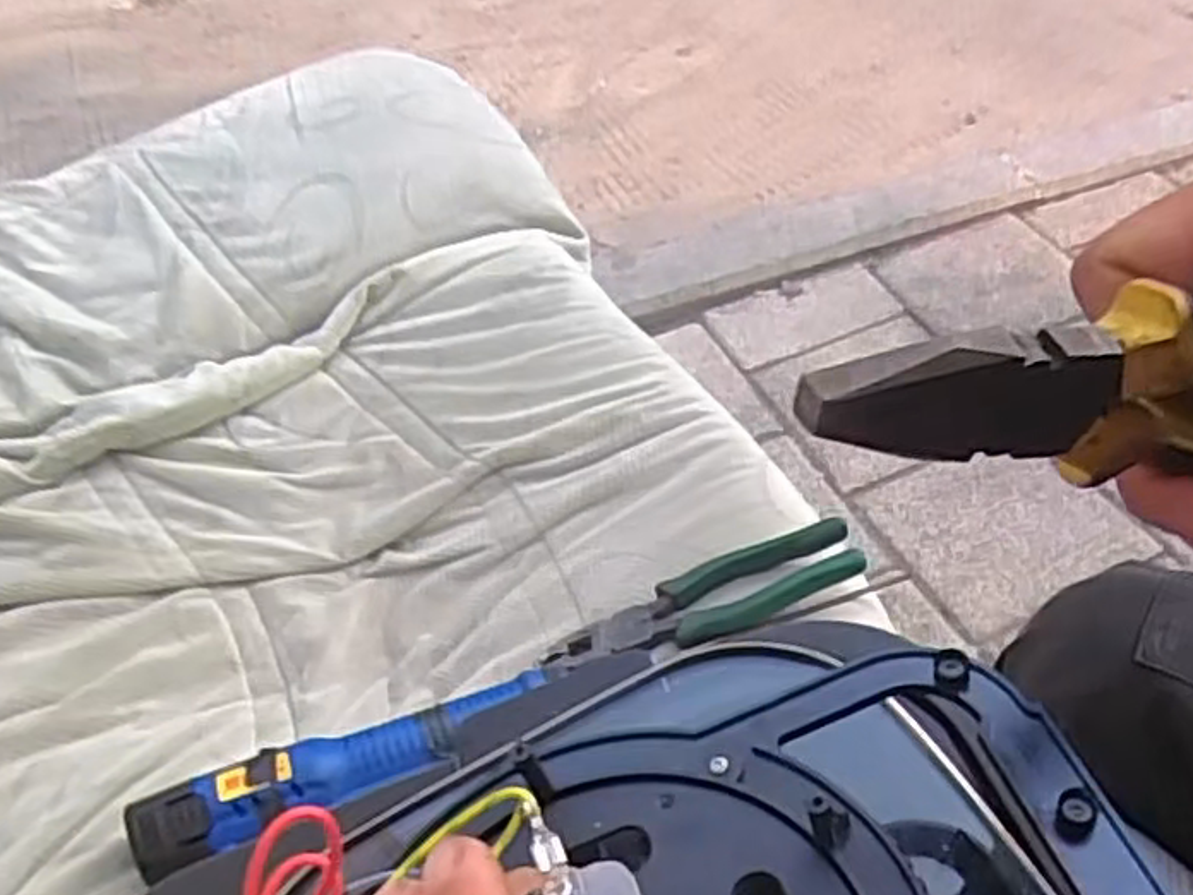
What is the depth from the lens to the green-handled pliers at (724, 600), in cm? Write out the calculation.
Edges: (541, 666), (859, 547)
True size across the view ≈ 20.6 cm
Size in the image = √((859 - 541)² + (666 - 547)²) = 340 px
Focal length ≈ 1100 px
Depth = focal length × true size / size in the image = 1100 × 20.6 / 340 = 66.6 cm
